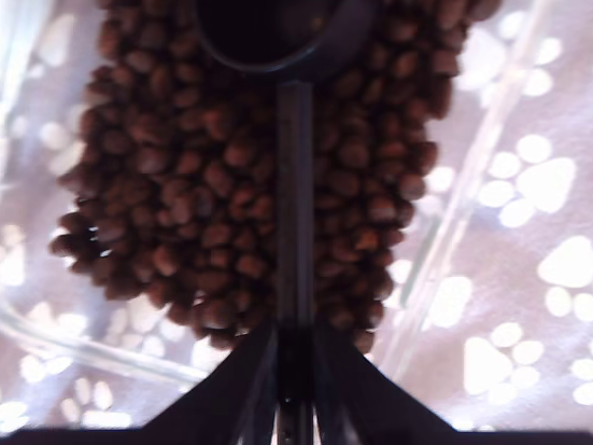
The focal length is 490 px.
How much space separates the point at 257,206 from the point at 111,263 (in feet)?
0.160

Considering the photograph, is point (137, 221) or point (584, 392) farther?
point (584, 392)

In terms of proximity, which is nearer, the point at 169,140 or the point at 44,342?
the point at 169,140

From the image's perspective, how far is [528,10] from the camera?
0.547ft

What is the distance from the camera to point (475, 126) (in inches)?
6.92

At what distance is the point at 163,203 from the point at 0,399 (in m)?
0.123

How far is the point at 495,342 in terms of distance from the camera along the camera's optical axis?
19.3 centimetres

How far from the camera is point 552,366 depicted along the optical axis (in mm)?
195

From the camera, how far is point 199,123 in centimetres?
13.7

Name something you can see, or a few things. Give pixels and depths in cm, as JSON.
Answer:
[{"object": "spoon handle", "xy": [294, 204], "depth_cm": 12.1}]

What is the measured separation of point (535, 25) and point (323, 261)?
11.0 cm

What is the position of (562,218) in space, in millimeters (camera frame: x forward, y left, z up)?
(182, -97, 2)

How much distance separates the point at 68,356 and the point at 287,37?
0.151 metres

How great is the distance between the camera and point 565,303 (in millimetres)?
189

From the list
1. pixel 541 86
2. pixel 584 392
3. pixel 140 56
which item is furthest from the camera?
pixel 584 392

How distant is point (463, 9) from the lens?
128 mm

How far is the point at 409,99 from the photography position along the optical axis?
0.442 feet

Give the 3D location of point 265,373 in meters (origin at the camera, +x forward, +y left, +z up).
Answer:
(0.102, 0.007, -0.032)
